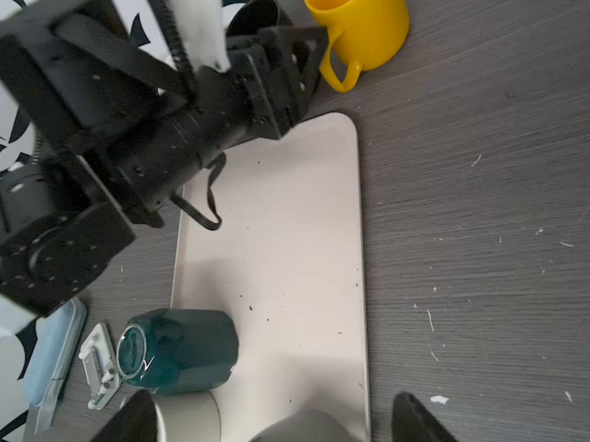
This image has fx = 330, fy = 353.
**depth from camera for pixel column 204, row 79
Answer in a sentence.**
Pixel column 204, row 79 appears at a camera distance of 9.2 inches.

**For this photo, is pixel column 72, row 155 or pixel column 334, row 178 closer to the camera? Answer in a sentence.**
When pixel column 72, row 155 and pixel column 334, row 178 are compared by distance to the camera, the closer is pixel column 72, row 155.

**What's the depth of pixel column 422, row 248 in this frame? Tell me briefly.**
The depth of pixel column 422, row 248 is 12.1 inches.

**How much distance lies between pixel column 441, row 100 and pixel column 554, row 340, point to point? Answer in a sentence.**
The real-world distance between pixel column 441, row 100 and pixel column 554, row 340 is approximately 8.3 inches.

